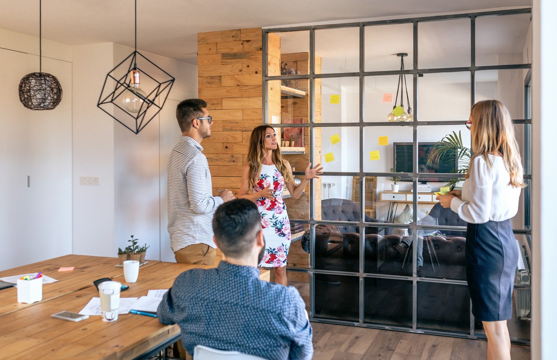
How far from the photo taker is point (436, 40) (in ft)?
12.4

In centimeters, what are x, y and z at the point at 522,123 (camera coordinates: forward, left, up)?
(356, -174, 40)

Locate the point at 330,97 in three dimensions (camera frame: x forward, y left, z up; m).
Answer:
(4.03, -0.42, 0.67)

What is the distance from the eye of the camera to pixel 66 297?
79.8 inches

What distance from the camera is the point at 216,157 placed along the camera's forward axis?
4402 mm

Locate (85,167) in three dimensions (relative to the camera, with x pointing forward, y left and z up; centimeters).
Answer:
(519, 201, 13)

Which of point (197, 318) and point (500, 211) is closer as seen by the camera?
point (197, 318)

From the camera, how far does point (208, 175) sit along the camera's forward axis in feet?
9.20

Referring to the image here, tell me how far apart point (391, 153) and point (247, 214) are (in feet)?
8.39

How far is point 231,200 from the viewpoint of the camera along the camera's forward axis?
1.57 meters

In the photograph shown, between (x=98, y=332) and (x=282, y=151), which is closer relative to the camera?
(x=98, y=332)

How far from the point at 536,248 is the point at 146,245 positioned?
4.57 metres

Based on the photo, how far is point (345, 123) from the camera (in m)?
3.99

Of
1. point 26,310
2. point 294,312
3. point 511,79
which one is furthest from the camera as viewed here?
point 511,79

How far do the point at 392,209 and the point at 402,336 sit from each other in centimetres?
95

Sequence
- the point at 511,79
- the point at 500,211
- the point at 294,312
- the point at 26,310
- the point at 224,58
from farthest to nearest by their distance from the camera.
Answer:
the point at 224,58
the point at 511,79
the point at 500,211
the point at 26,310
the point at 294,312

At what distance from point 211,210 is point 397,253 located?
1784 mm

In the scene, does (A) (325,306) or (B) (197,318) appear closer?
(B) (197,318)

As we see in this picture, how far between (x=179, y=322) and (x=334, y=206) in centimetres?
268

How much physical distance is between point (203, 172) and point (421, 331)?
2202 millimetres

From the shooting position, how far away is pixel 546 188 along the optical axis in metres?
1.68

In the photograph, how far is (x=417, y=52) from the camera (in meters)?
3.77

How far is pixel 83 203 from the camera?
5.21 meters
